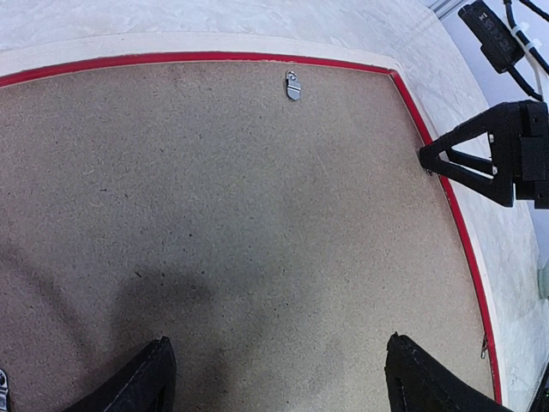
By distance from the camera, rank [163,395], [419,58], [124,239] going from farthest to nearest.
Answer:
[419,58], [124,239], [163,395]

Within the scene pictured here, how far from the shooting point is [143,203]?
110mm

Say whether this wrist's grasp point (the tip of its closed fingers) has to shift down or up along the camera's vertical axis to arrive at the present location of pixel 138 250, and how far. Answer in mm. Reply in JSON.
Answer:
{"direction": "up", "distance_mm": 35}

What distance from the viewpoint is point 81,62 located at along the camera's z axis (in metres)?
0.104

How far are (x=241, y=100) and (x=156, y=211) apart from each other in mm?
71

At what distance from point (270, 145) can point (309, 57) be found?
7.6 centimetres

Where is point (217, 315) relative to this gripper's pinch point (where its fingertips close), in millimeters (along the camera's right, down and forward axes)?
(-24, -9, 17)

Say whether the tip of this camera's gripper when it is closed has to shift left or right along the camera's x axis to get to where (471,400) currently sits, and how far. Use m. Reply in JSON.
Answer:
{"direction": "right", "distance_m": 0.044}

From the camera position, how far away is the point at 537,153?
0.436ft

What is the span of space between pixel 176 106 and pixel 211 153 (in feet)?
0.091

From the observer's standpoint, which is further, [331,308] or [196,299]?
[331,308]

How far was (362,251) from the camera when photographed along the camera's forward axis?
0.156m

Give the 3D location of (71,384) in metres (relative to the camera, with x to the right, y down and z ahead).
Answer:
(-0.072, 0.063, 0.077)

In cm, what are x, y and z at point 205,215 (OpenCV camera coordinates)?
(-2.8, 0.4, 12.1)

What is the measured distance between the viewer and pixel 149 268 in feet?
0.342

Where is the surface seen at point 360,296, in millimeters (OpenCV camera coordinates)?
(44, 46, 147)

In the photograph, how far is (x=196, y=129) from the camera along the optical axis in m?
0.130

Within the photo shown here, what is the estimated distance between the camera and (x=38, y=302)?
80 millimetres

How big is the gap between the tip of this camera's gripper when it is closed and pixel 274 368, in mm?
27

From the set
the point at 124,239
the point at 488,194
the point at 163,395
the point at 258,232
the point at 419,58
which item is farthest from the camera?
the point at 419,58

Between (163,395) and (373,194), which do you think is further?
(373,194)

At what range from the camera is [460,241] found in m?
0.215

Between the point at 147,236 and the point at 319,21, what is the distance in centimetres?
23.1

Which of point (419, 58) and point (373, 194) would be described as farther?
point (419, 58)

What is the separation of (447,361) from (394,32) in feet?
1.149

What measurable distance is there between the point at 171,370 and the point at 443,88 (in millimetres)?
403

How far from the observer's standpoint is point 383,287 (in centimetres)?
15.7
